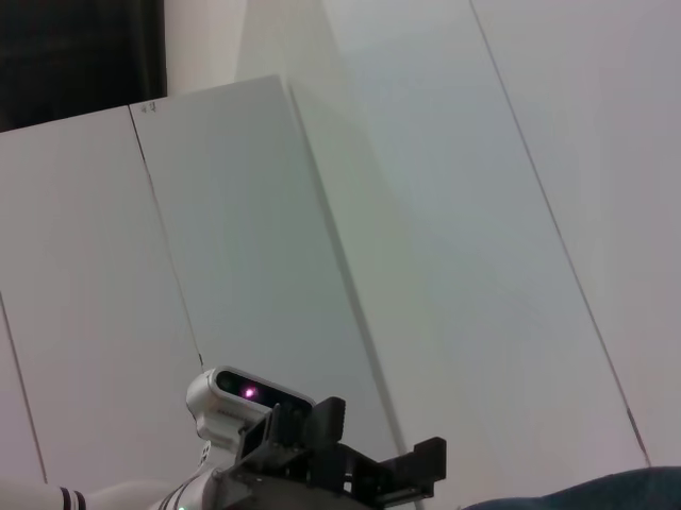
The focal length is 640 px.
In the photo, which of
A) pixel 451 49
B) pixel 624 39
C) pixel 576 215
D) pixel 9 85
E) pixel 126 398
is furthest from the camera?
pixel 9 85

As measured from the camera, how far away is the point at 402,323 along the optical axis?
4.009ft

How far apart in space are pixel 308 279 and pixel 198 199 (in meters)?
0.323

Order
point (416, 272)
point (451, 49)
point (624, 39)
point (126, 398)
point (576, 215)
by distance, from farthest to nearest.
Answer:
point (126, 398)
point (416, 272)
point (451, 49)
point (576, 215)
point (624, 39)

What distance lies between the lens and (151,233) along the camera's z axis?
1.501m

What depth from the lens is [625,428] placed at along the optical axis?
0.696 meters

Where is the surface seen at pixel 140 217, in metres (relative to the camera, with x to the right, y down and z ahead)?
(-0.481, -0.094, 1.506)

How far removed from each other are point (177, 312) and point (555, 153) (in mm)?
1026

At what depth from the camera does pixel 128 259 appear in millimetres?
1486

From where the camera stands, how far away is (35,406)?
1414 mm

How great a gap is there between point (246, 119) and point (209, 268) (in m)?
0.376

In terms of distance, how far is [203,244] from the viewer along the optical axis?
59.28 inches

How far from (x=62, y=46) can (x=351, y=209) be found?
3032 millimetres

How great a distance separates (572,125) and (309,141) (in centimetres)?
94.8

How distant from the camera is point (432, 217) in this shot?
96.5 cm

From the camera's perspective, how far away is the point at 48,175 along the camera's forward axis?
4.942 ft

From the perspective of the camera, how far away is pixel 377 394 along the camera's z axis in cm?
147.0

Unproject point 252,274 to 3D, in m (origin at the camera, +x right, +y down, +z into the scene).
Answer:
(-0.222, 0.040, 1.502)

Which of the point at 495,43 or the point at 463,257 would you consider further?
the point at 463,257

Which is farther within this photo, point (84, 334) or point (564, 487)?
point (84, 334)

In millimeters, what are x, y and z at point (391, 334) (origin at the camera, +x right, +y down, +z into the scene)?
(87, 155, 1299)

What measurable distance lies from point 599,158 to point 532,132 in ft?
0.328

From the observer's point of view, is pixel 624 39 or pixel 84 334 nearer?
pixel 624 39
